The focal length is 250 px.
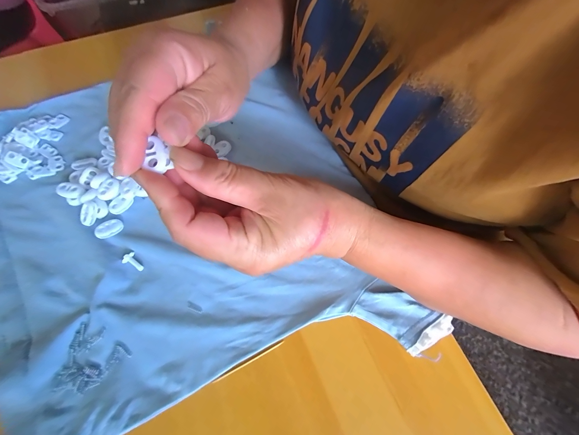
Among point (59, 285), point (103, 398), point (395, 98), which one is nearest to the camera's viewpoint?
point (395, 98)

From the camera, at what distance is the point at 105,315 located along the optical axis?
19.9 cm

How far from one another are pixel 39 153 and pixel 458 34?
1.195 ft

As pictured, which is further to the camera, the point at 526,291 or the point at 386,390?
the point at 386,390

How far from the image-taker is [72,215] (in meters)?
0.230

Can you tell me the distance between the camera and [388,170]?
0.200 m

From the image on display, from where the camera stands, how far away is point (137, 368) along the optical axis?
0.192 metres

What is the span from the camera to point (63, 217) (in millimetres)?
232

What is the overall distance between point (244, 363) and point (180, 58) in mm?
212

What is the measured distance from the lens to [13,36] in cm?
63.2

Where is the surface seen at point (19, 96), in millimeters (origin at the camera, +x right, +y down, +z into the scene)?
(-348, -155, 319)

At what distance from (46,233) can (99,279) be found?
7.5cm

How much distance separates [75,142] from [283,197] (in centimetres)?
26.3

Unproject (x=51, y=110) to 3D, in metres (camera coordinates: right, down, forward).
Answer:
(-0.259, -0.116, 0.269)

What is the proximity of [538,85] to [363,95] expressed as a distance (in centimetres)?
9.7

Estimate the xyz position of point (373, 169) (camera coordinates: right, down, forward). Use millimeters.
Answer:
(74, -42, 217)

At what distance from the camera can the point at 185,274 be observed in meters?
0.215

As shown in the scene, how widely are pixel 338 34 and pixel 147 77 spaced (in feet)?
0.476

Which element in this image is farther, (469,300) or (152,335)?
(152,335)

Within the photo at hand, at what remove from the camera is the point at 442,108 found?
0.146 metres

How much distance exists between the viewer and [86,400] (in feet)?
0.599

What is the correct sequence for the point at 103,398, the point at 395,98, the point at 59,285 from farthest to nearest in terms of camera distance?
the point at 59,285, the point at 103,398, the point at 395,98

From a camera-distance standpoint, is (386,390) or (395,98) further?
(386,390)
